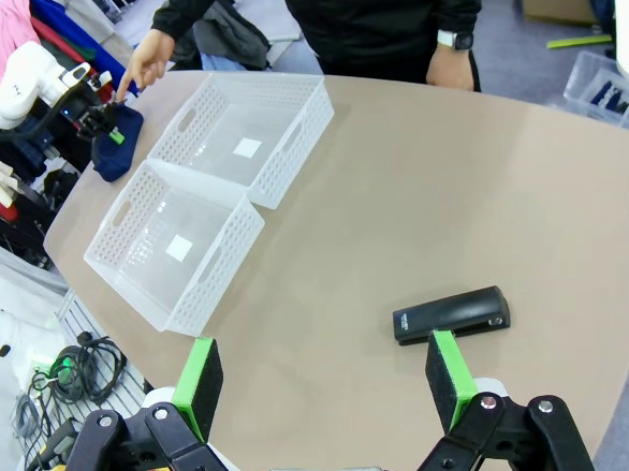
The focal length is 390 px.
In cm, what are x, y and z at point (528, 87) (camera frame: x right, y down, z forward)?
(100.3, -69.4, 154.4)

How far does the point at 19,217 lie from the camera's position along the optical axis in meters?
2.18

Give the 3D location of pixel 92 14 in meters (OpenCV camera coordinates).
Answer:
(-1.541, -1.528, 2.080)

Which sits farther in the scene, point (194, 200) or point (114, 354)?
point (114, 354)

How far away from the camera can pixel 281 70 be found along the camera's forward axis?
7.895ft

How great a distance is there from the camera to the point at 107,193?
0.81m

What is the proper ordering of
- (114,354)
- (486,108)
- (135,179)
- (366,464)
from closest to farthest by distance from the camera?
(366,464)
(486,108)
(135,179)
(114,354)

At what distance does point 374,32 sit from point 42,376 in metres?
1.06

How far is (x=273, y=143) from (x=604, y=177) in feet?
1.65

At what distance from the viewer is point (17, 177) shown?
5.077ft

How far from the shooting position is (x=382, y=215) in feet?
1.59

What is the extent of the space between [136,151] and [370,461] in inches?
31.95

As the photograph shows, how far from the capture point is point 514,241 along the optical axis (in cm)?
39.5

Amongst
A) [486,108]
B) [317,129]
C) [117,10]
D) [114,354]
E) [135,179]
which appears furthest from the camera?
[117,10]

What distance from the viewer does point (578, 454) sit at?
0.07m

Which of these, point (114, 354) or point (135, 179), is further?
point (114, 354)

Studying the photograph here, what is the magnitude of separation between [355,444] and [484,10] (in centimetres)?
242.4

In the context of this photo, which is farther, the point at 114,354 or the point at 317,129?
the point at 114,354

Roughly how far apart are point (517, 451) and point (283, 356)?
1.279 ft

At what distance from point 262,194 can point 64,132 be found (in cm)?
167.8

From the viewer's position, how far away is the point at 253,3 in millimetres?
3210

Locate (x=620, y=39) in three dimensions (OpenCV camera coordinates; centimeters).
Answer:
(50.3, -32.3, 43.4)

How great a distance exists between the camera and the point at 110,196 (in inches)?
31.64
